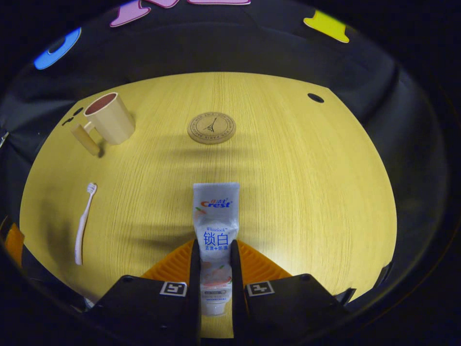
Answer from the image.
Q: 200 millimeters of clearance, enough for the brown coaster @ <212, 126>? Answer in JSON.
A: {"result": true}
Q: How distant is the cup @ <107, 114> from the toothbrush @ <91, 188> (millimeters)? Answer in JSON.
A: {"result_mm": 151}
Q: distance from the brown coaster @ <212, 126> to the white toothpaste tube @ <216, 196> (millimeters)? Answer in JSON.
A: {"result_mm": 197}
